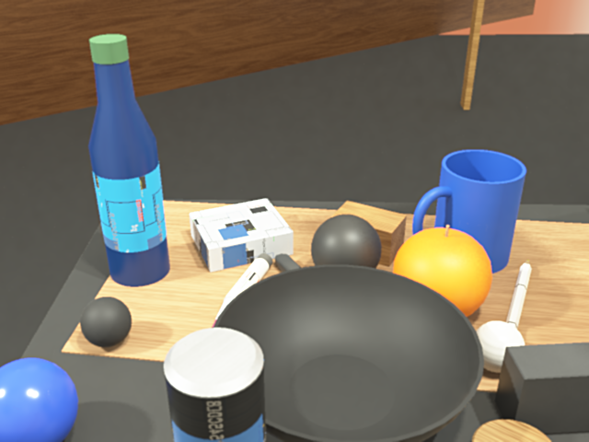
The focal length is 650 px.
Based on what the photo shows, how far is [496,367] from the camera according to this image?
51.0cm

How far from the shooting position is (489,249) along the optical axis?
0.630 metres

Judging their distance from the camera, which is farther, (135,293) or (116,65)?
(135,293)

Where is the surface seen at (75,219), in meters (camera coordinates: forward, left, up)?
(2.480, 0.845, 0.005)

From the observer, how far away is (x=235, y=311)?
0.516 m

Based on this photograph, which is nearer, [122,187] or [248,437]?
[248,437]

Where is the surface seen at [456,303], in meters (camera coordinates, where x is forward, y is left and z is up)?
(0.542, -0.132, -0.068)

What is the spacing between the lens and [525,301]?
608 mm

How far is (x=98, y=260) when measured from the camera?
670mm

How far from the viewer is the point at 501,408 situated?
0.486 m

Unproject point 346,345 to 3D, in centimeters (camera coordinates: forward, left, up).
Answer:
(54.4, -4.3, -10.3)

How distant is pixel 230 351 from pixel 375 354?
0.710 ft

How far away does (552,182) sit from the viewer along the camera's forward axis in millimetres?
2743

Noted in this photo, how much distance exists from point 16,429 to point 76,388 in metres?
0.096

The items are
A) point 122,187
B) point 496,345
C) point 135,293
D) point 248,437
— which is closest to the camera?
point 248,437

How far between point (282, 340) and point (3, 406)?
8.58 inches

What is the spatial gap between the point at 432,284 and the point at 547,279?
0.535ft

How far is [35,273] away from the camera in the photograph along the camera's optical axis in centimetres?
215.7

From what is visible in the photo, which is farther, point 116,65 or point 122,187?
point 122,187

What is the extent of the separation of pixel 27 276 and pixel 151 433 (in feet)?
6.068

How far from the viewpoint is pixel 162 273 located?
0.635 metres

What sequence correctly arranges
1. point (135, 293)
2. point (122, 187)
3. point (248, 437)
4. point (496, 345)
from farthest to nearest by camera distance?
point (135, 293)
point (122, 187)
point (496, 345)
point (248, 437)

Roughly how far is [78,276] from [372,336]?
11.78 inches
